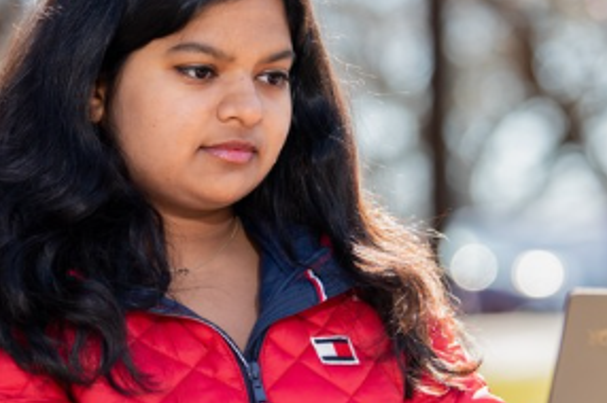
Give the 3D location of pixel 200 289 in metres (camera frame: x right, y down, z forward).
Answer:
(-0.16, 0.13, 2.83)

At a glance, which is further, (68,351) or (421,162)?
(421,162)

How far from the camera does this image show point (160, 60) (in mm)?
2751

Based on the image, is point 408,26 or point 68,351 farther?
point 408,26

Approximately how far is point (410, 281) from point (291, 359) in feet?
0.90

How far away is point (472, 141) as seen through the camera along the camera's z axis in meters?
25.1

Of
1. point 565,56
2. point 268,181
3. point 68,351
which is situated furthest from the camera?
point 565,56

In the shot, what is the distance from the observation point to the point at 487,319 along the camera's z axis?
2764cm

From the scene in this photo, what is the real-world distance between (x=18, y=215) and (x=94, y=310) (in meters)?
0.23

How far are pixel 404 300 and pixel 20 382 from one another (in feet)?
2.06

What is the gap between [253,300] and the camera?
2.85m

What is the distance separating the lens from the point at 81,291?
2613 millimetres

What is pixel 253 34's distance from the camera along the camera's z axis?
276 centimetres

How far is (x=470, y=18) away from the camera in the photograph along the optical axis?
21.1 metres

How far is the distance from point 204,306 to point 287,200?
0.96ft

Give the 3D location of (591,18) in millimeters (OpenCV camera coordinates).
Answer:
(1942, -1240, 12691)

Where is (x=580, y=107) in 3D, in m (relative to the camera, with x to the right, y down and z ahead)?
(2.40, -0.82, 16.27)

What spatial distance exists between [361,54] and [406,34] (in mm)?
2159

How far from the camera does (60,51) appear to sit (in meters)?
2.79

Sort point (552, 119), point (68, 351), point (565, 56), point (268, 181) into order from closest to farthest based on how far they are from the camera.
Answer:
point (68, 351)
point (268, 181)
point (565, 56)
point (552, 119)

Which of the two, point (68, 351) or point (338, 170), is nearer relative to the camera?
point (68, 351)

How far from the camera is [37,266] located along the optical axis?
2.63 meters

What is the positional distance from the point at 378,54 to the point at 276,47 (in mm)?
17193
